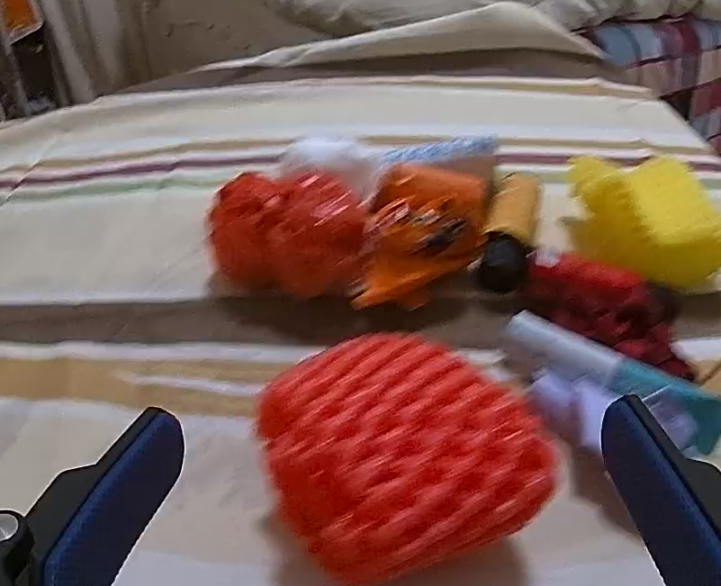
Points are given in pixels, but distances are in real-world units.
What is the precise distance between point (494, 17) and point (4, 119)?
40.23 inches

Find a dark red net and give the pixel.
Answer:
(608, 302)

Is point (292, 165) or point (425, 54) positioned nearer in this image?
point (292, 165)

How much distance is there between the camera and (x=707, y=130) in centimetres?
79.5

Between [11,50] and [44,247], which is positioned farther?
[11,50]

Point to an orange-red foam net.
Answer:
(406, 455)

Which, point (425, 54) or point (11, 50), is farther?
point (11, 50)

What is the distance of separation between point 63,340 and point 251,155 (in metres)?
0.166

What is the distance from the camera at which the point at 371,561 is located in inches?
4.80

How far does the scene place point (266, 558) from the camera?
15.9 centimetres

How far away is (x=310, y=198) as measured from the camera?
0.218 metres

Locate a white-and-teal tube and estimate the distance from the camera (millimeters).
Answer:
(617, 374), 179 millimeters

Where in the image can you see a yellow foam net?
(653,221)

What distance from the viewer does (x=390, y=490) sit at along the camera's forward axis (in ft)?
0.410

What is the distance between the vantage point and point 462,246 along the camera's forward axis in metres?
0.227

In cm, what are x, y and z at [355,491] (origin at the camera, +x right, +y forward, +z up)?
(-0.2, 12.7, -4.8)

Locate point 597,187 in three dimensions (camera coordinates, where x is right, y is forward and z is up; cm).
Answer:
(9.9, 21.5, 4.4)

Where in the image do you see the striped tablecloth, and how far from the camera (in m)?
[23, 284], 0.258 m

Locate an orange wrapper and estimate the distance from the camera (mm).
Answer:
(428, 230), 215 mm

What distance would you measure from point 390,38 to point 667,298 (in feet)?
1.027

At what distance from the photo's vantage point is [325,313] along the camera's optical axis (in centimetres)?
23.5

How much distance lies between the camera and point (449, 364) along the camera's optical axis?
15.3 centimetres

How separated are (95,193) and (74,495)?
0.923 ft
